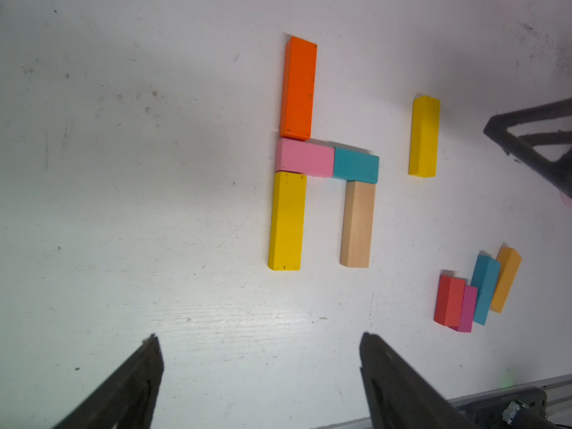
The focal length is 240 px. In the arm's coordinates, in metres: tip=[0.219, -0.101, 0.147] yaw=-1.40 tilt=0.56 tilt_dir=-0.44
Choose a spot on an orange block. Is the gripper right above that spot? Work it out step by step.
Orange block: pixel (301, 49)
Going straight down, the gripper lands at: (217, 266)
Offset right in the picture ≈ 0.080 m
Offset up in the picture ≈ 0.194 m
Picture right, in the arm's axes = (cos(yaw), sin(yaw)) = (cos(-1.40), sin(-1.40)) = (0.170, -0.985)
Picture up, in the arm's axes = (-sin(yaw), cos(yaw)) = (0.985, 0.170)
Move = offset right · picture right + offset up · picture up = 0.080 · (0.170, -0.985) + 0.194 · (0.985, 0.170) = (0.205, -0.046) m
Goal = tip + move = (0.219, -0.101) + (0.205, -0.046) = (0.424, -0.147) m
Distance to move = √(0.205² + (-0.046)²) = 0.210 m
Lined up (within 0.02 m)? 0.210 ≥ 0.02, so no
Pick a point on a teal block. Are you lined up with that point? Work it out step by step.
Teal block: pixel (356, 166)
Going straight down, the gripper lands at: (217, 266)
Offset right in the picture ≈ 0.146 m
Offset up in the picture ≈ 0.093 m
Picture right, in the arm's axes = (cos(yaw), sin(yaw)) = (cos(-1.40), sin(-1.40)) = (0.170, -0.985)
Picture up, in the arm's axes = (-sin(yaw), cos(yaw)) = (0.985, 0.170)
Move = offset right · picture right + offset up · picture up = 0.146 · (0.170, -0.985) + 0.093 · (0.985, 0.170) = (0.116, -0.128) m
Goal = tip + move = (0.219, -0.101) + (0.116, -0.128) = (0.335, -0.229) m
Distance to move = √(0.116² + (-0.128)²) = 0.173 m
Lined up (within 0.02 m)? 0.173 ≥ 0.02, so no
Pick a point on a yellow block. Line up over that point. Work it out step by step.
Yellow block: pixel (289, 182)
Going straight down, the gripper lands at: (217, 266)
Offset right in the picture ≈ 0.067 m
Offset up in the picture ≈ 0.074 m
Picture right, in the arm's axes = (cos(yaw), sin(yaw)) = (cos(-1.40), sin(-1.40)) = (0.170, -0.985)
Picture up, in the arm's axes = (-sin(yaw), cos(yaw)) = (0.985, 0.170)
Move = offset right · picture right + offset up · picture up = 0.067 · (0.170, -0.985) + 0.074 · (0.985, 0.170) = (0.084, -0.053) m
Goal = tip + move = (0.219, -0.101) + (0.084, -0.053) = (0.303, -0.154) m
Distance to move = √(0.084² + (-0.053)²) = 0.099 m
Lined up before moving (within 0.02 m)? 0.099 ≥ 0.02, so no
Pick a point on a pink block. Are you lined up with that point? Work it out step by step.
Pink block: pixel (306, 158)
Going straight down, the gripper lands at: (217, 266)
Offset right in the picture ≈ 0.085 m
Offset up in the picture ≈ 0.096 m
Picture right, in the arm's axes = (cos(yaw), sin(yaw)) = (cos(-1.40), sin(-1.40)) = (0.170, -0.985)
Picture up, in the arm's axes = (-sin(yaw), cos(yaw)) = (0.985, 0.170)
Move = offset right · picture right + offset up · picture up = 0.085 · (0.170, -0.985) + 0.096 · (0.985, 0.170) = (0.109, -0.067) m
Goal = tip + move = (0.219, -0.101) + (0.109, -0.067) = (0.328, -0.168) m
Distance to move = √(0.109² + (-0.067)²) = 0.128 m
Lined up (within 0.02 m)? 0.128 ≥ 0.02, so no
